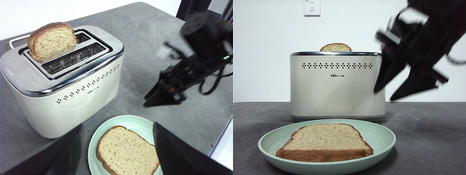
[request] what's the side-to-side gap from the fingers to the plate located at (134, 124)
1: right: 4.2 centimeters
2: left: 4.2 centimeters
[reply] 1
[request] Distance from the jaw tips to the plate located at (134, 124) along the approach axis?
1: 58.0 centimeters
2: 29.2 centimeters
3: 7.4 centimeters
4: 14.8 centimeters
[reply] 2
